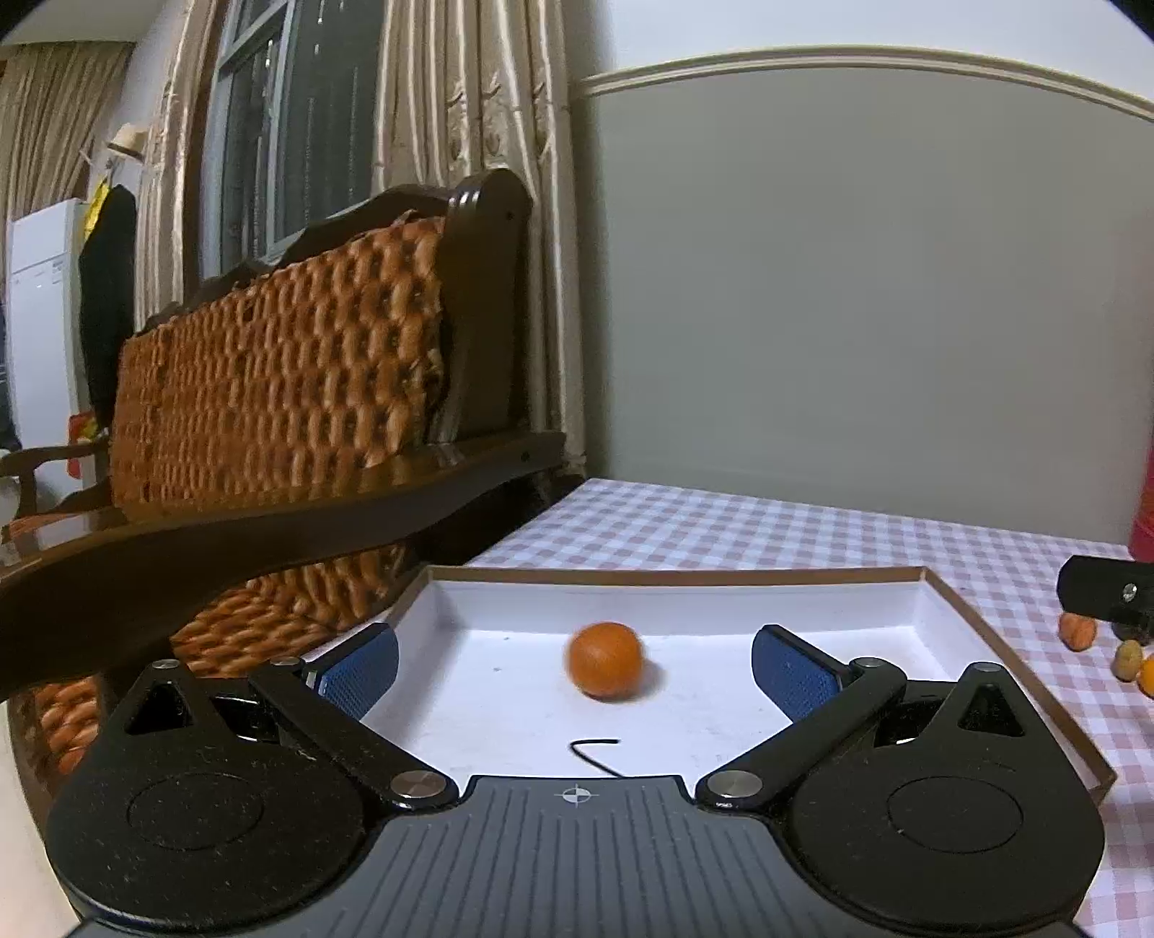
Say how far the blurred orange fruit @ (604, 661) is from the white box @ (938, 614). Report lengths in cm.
Around 21.3 centimetres.
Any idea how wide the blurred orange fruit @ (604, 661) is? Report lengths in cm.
Around 4.0 centimetres, I'd say.
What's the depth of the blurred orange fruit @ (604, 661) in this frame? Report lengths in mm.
Roughly 258 millimetres from the viewpoint.
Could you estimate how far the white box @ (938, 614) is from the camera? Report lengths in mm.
The white box @ (938, 614) sits about 275 millimetres away.
